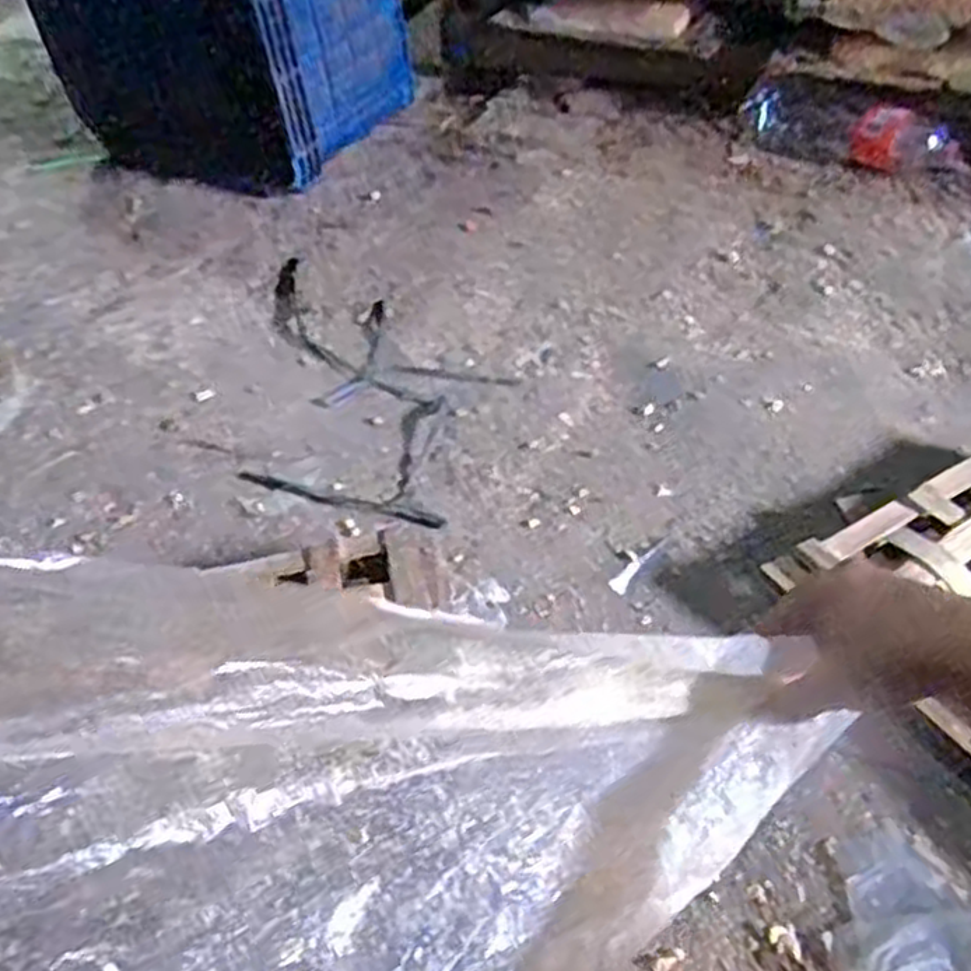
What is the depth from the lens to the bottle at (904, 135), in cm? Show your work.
Edge pixels: (847, 137), (961, 154)
True size across the view: about 15.8 cm
Size in pixels = sqrt((961 - 847)^2 + (154 - 137)^2) = 115 px
Focal length: about 970 px
Distance = focal length * true size / size in pixels = 970 * 15.8 / 115 = 133.3 cm
